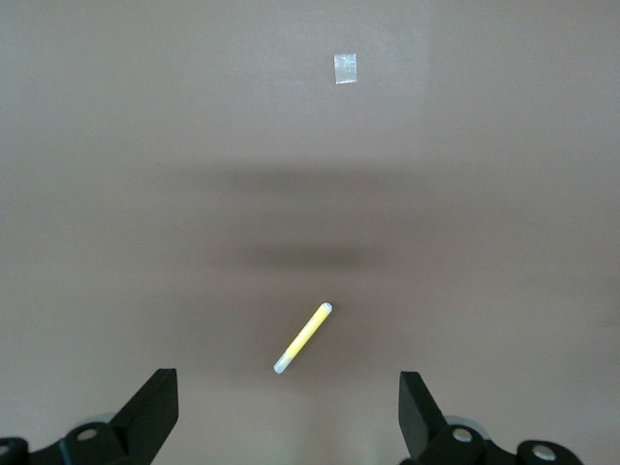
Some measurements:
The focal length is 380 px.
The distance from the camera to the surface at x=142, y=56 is 42.1 cm.
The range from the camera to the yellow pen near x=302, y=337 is 52.5 cm.
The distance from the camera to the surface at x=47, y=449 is 10.6 cm.
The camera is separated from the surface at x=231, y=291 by 51.6 cm.
